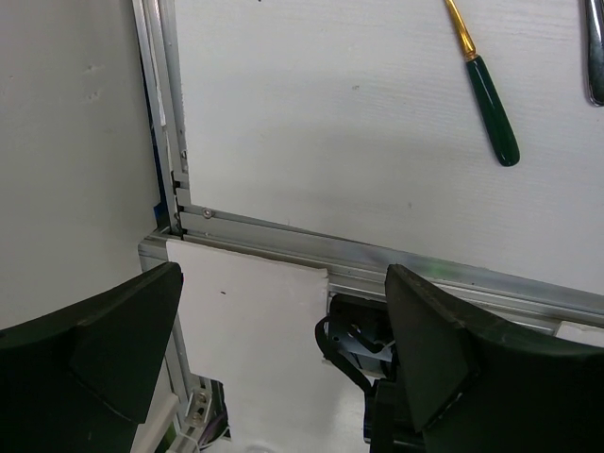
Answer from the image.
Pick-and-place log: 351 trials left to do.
Would you say point (194, 139) or point (502, 343) is farther from the camera?
Answer:
point (194, 139)
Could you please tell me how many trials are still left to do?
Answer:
351 trials
I'm checking: point (191, 49) further than 0.19 m from the camera?
Answer:
yes
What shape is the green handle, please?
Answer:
Long and slim with a rounded end
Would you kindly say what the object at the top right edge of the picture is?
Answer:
It looks like the shiny, dark metallic handle of something that is only partly in view.
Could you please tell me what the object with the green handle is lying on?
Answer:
On a white, flat surface
